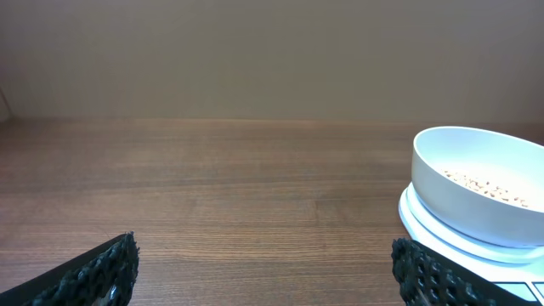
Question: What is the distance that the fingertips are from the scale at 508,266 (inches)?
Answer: Around 11.7 inches.

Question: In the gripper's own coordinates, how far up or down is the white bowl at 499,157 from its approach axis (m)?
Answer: Down: 0.084 meters.

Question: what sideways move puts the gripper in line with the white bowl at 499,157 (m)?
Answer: Right: 0.287 meters.

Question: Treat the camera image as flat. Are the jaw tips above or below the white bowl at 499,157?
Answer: Below.

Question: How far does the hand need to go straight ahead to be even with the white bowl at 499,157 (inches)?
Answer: Around 9.4 inches.

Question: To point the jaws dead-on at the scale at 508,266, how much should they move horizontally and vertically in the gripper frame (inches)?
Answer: Right: 9.1 inches and down: 5.7 inches.

